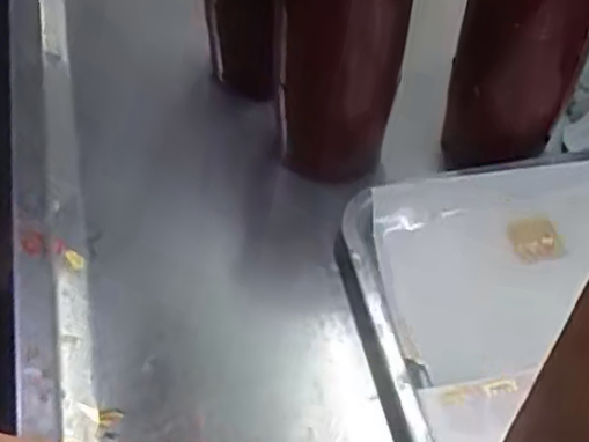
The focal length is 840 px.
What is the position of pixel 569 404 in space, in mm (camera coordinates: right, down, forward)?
(88, 59, 259)

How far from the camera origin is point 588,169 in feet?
1.822

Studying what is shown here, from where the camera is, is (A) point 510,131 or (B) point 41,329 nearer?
(B) point 41,329

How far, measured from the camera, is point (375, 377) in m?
0.481

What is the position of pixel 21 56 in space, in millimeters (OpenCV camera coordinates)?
(-210, -125, 675)

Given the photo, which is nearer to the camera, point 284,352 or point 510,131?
point 284,352

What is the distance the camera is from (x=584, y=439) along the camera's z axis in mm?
251

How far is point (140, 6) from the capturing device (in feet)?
2.901

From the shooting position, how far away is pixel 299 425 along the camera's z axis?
1.505 ft

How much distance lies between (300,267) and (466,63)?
0.234m

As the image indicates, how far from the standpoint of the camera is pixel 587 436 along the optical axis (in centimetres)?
24.9

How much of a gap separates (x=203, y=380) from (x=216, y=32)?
0.267 metres

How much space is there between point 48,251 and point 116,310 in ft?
0.203

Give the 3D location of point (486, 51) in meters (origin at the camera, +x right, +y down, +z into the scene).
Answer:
(0.143, -0.124, 0.629)

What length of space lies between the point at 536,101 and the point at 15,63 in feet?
1.327

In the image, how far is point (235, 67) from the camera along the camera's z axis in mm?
617

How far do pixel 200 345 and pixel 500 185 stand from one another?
0.226 metres

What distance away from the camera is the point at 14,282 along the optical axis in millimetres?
519

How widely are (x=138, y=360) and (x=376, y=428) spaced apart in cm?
14.5

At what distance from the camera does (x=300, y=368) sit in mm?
477
